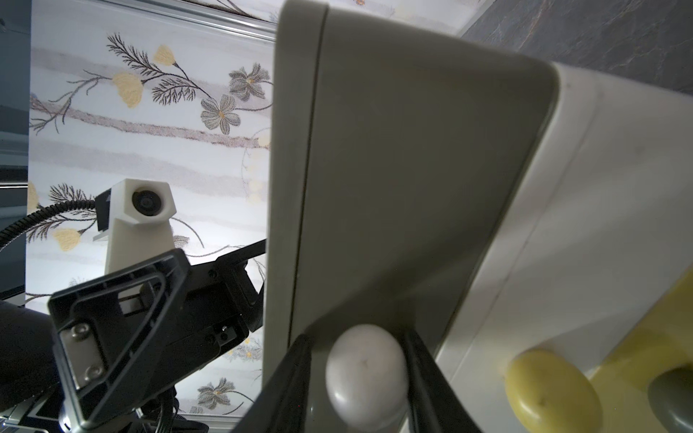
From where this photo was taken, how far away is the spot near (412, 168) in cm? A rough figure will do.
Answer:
Roughly 7 cm from the viewpoint.
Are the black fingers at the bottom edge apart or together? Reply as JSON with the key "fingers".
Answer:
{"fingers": "apart"}
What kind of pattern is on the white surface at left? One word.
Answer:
Floral
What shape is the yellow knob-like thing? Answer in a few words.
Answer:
A smooth oval
